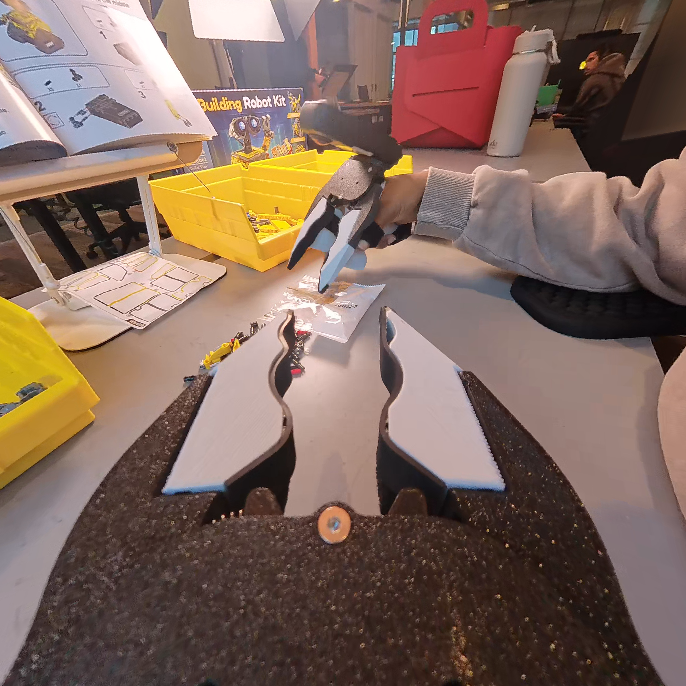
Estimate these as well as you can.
(1) In three-dimensional space, how far apart are the surface at x=432, y=288 and the surface at x=10, y=438? Use inches. Leave out the unit.
Solution: 16.4
(2) Which object, the surface at x=344, y=155 or the surface at x=336, y=211, has more distance to the camera?
Solution: surface at x=344, y=155
(3) Seen from the camera, which is farther off, the surface at x=468, y=379 or the surface at x=432, y=288?
Solution: surface at x=432, y=288
